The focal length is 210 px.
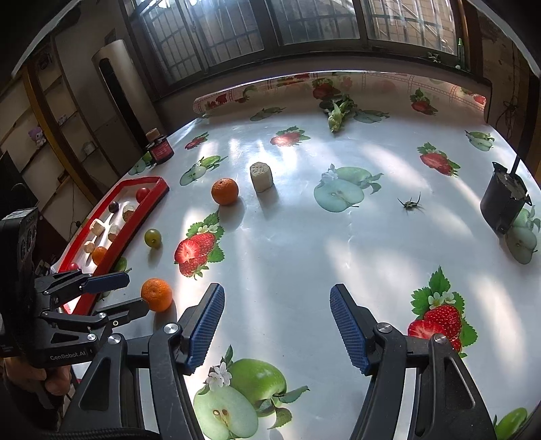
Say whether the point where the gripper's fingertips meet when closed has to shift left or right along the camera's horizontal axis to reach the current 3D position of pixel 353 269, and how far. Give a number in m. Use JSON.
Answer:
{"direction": "right", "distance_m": 0.068}

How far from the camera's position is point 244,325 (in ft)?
0.546

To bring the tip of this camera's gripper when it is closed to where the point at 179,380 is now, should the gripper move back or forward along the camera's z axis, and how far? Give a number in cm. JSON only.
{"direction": "back", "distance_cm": 7.9}

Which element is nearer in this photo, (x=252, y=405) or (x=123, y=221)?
(x=252, y=405)

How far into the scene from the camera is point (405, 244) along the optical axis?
0.573 ft

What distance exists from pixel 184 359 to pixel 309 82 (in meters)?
0.610

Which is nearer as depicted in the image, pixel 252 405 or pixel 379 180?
pixel 252 405

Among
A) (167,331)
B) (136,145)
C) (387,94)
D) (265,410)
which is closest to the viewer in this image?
(167,331)

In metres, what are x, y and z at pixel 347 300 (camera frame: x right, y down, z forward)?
(0.036, 0.034, 0.096)

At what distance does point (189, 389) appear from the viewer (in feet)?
0.442

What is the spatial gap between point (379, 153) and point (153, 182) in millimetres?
413

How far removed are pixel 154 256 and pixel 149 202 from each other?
0.383 ft

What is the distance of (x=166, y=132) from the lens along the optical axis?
1871 millimetres

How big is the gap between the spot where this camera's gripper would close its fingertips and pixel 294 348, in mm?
58

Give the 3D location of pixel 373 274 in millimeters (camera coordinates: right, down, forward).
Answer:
(86, 36, 167)

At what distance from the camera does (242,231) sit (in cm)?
23.6

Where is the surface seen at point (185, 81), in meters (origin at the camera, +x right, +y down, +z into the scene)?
(-0.850, -1.427, 1.442)

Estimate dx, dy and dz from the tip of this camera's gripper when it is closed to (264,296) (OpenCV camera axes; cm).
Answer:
(-1.1, 2.0, 5.1)

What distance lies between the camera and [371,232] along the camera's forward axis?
0.194 meters

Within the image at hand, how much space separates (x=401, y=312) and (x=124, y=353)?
0.599ft

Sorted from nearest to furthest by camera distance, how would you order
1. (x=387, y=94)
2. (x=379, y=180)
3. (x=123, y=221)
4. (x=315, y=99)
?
(x=379, y=180) → (x=123, y=221) → (x=387, y=94) → (x=315, y=99)

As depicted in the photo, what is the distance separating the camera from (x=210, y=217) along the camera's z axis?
266mm

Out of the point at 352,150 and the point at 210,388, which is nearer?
the point at 210,388

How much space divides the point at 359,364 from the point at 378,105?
52.7cm

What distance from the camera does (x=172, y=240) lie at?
25.8cm

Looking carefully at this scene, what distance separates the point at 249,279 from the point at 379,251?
0.416ft

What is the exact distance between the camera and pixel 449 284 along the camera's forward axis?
13.6cm
